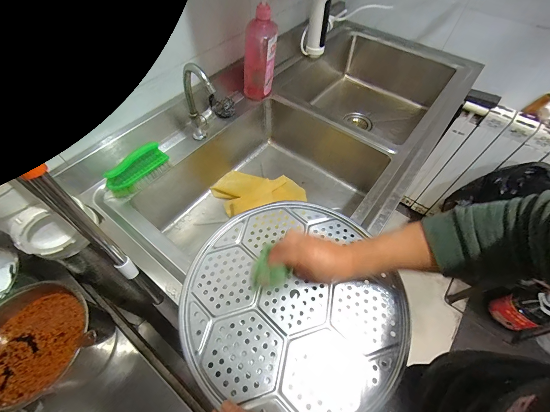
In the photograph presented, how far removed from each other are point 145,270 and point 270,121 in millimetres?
581

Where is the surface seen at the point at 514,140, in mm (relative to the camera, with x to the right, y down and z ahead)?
(880, -239, 941)

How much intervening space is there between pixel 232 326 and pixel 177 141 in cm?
48.1

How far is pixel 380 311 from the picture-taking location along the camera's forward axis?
83.4 centimetres

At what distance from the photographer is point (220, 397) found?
36.6 cm

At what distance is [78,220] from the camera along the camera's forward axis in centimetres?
38.2

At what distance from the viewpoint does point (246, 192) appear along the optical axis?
759mm

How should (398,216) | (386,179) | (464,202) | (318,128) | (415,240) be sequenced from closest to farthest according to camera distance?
(415,240) < (386,179) < (318,128) < (464,202) < (398,216)

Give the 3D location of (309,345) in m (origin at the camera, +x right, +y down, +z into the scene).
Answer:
(0.055, 0.224, 0.410)

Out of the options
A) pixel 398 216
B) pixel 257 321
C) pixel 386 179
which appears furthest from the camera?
pixel 398 216

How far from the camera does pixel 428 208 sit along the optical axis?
140.0 cm

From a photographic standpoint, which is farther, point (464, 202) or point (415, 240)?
point (464, 202)

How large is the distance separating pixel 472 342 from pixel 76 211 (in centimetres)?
164.3

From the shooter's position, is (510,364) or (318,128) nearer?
(510,364)

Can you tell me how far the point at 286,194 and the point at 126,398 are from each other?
58.0 centimetres

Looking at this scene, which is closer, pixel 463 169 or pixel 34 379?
pixel 34 379

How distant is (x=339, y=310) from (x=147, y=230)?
0.618m

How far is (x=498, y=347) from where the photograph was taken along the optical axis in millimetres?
1220

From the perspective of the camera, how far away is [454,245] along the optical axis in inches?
13.32

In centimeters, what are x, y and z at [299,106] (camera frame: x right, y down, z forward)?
(7.2, -28.9, 74.1)

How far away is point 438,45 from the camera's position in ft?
3.950

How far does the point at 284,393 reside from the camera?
0.373 metres

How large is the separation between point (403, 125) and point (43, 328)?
1.193 metres
